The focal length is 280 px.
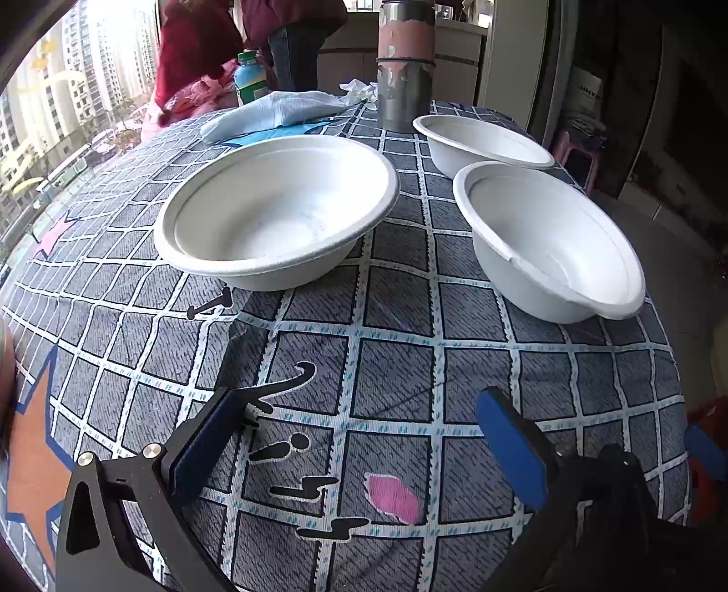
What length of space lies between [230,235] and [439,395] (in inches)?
6.79

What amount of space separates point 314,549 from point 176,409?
94 mm

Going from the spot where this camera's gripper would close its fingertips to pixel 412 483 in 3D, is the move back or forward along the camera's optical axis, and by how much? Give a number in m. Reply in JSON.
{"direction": "back", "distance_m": 0.030}

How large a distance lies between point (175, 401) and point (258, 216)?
0.14 metres

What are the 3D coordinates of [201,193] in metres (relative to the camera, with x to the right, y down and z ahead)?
(-0.110, -0.083, 0.164)

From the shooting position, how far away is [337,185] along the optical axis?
18.5 cm

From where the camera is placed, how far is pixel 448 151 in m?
0.21

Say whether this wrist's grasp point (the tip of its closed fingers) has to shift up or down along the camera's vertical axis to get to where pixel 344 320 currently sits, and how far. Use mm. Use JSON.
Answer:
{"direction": "up", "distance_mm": 29}

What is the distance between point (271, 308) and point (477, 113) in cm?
60.2

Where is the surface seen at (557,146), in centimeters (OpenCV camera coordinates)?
(130.8, -107.1, 125.2)

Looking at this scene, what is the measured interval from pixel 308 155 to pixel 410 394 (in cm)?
17.7

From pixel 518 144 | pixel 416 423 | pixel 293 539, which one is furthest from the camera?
pixel 518 144

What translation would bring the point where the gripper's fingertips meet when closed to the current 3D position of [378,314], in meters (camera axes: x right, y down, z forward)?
(0.012, -0.033, 0.022)

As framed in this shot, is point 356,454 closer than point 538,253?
Yes

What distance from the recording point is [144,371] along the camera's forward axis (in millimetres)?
127

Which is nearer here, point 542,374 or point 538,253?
point 542,374

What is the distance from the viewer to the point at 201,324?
0.15 m

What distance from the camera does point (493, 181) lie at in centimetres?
17.3

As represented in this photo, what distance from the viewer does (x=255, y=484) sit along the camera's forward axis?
99 millimetres

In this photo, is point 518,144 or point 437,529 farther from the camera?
point 518,144

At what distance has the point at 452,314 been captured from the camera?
0.15 metres

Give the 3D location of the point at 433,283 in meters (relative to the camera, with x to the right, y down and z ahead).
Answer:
(0.046, -0.016, 0.166)

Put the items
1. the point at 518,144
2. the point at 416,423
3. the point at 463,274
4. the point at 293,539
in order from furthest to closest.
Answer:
1. the point at 518,144
2. the point at 463,274
3. the point at 416,423
4. the point at 293,539

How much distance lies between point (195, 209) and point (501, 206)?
21.6 cm

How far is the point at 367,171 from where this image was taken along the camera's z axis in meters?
0.16

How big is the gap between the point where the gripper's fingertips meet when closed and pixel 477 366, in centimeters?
6.1

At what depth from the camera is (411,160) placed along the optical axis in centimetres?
26.8
